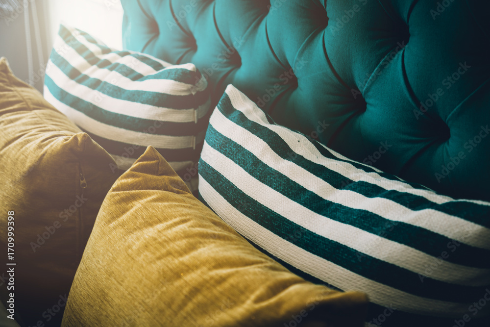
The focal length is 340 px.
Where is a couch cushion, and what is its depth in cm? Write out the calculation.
Position in the image: (129, 100)
Edges: (50, 57), (201, 141)
Apparent size = sqrt((201 - 50)^2 + (141 - 57)^2) = 173 px
Actual size: about 38.0 cm
Depth = focal length * actual size / apparent size = 340 * 38.0 / 173 = 74.7 cm
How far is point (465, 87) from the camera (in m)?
0.448
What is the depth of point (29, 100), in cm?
72.7
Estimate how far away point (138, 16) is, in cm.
96.2
